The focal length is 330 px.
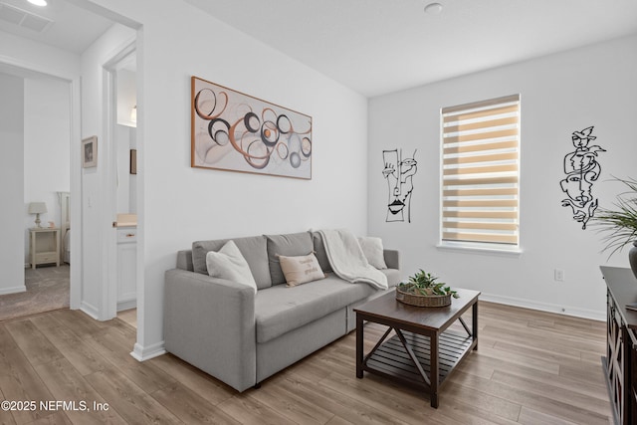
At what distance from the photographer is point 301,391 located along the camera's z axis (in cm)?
199

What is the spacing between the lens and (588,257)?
10.8 ft

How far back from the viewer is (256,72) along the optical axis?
3.20m

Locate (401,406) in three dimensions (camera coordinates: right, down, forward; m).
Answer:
(0.46, 1.07, 1.85)

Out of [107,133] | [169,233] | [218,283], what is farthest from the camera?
[107,133]

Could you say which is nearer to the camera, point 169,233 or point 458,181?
point 169,233

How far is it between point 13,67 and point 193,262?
2.57m

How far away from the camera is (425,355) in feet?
7.40

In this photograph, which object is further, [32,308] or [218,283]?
[32,308]

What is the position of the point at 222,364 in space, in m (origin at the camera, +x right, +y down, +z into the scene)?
(-0.58, 0.92, 2.01)

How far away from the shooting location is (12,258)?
4.03 m

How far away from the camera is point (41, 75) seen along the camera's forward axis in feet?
10.7

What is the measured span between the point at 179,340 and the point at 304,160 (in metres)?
2.21

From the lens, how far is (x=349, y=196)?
14.9 feet

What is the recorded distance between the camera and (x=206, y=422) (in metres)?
1.70

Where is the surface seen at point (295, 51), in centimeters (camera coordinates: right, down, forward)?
(-24, -166, 344)

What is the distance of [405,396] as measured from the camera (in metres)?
1.95

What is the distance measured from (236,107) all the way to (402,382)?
2500 millimetres

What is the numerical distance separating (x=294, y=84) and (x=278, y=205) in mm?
1346

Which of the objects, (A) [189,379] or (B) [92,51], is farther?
(B) [92,51]

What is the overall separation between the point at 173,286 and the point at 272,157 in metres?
1.57

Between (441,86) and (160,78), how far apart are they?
327 centimetres

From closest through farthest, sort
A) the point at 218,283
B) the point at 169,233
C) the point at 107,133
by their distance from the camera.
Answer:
the point at 218,283 < the point at 169,233 < the point at 107,133
